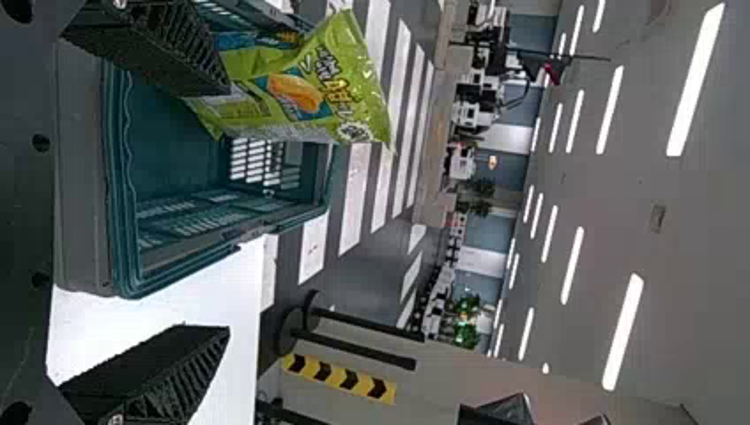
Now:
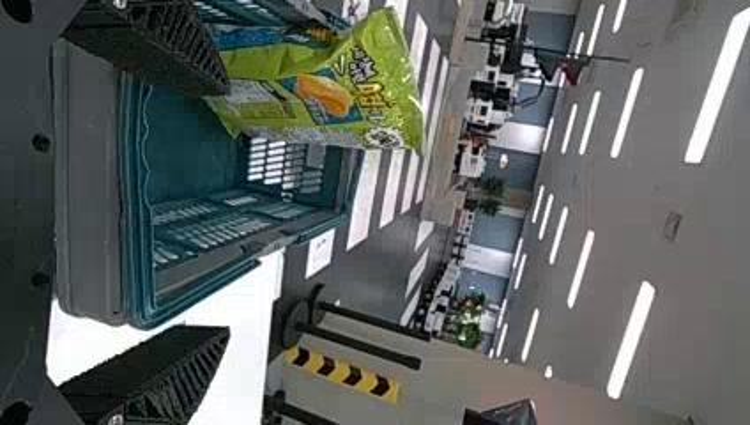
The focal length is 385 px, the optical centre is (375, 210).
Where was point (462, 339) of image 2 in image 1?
[459, 340]
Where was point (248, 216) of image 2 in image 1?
[230, 210]
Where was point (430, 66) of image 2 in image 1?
[415, 71]
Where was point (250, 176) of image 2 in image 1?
[232, 175]
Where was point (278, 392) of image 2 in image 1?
[276, 399]
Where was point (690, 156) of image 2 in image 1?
[671, 150]
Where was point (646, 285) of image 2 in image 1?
[635, 279]
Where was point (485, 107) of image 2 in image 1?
[472, 109]
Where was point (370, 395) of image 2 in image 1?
[367, 398]
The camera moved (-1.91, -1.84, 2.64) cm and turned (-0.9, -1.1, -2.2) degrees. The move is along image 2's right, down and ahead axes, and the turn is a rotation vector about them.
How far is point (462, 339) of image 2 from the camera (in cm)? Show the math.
Match in image 1: (459, 340)
Lens distortion: small
Corrected for the turn = (459, 340) rotated by (0.9, 1.1, 2.2) degrees = (461, 337)
Disparity in y = 337 - 339 = -2 px, too small to triangulate
Depth by eye ≈ 1018.3 cm
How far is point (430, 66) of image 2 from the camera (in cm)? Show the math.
Match in image 1: (415, 71)
Lens distortion: small
Corrected for the turn = (415, 71) rotated by (0.9, 1.1, 2.2) degrees = (428, 66)
Disparity in x = 428 - 430 = -2 px, too small to triangulate
Depth by eye ≈ 483.8 cm
